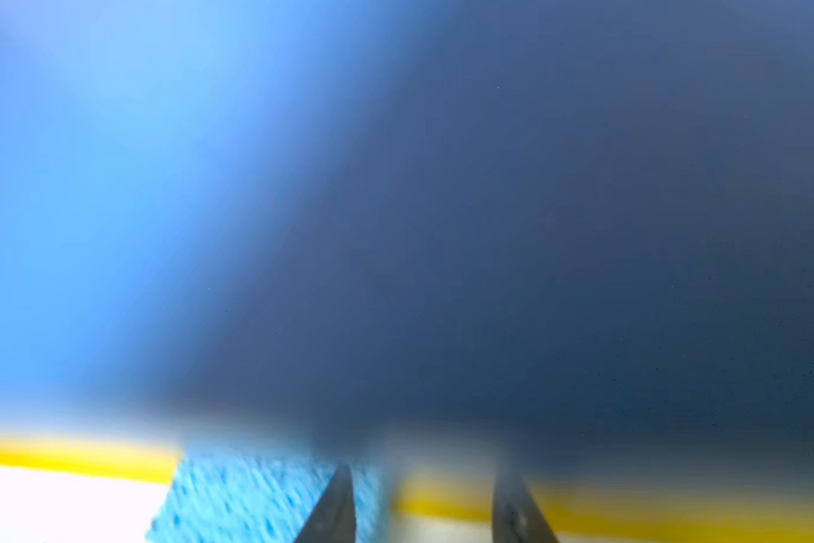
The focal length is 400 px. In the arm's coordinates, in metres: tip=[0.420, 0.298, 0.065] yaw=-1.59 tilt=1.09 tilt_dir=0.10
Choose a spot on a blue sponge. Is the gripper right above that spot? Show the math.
Blue sponge: pixel (239, 514)
Where the gripper would land: (454, 505)
Gap right in the image ≈ -0.066 m
Gap up in the image ≈ -0.002 m
Image right, in the arm's axes = (cos(yaw), sin(yaw)) = (cos(-1.59), sin(-1.59)) = (-0.019, -1.000)
Image up, in the arm's axes = (-sin(yaw), cos(yaw)) = (1.000, -0.019)
Move = gap right · image right + gap up · image up = -0.066 · (-0.019, -1.000) + (-0.002) · (1.000, -0.019) = (-0.001, 0.066) m
New position = tip + move = (0.420, 0.298) + (-0.001, 0.066) = (0.419, 0.364) m
Distance to move = √((-0.001)² + 0.066²) = 0.066 m
Lined up (within 0.02 m)? 0.066 ≥ 0.02, so no
